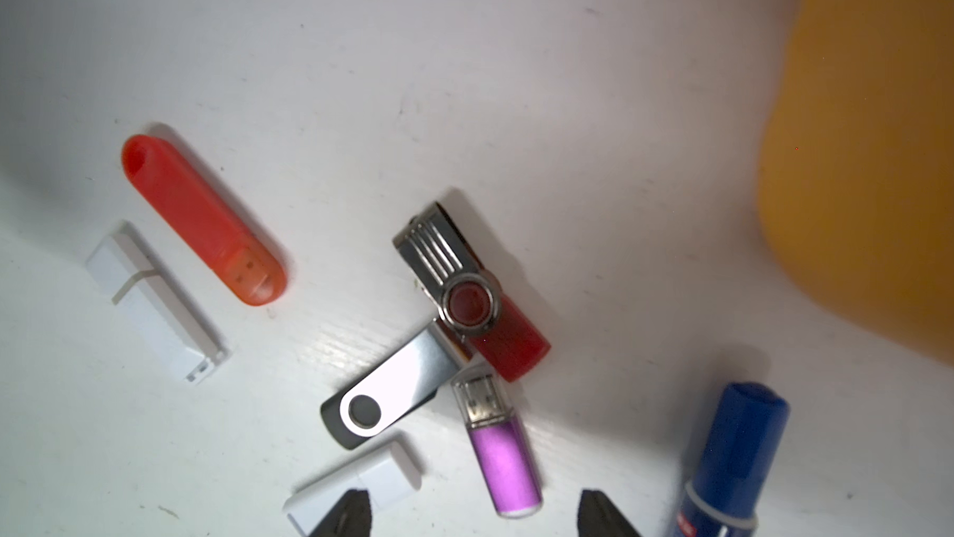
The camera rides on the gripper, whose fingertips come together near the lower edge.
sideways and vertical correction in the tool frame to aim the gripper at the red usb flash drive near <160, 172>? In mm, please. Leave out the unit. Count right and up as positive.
(-101, 73)
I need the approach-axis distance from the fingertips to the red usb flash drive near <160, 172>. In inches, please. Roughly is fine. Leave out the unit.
2
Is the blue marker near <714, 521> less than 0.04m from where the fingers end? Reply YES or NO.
NO
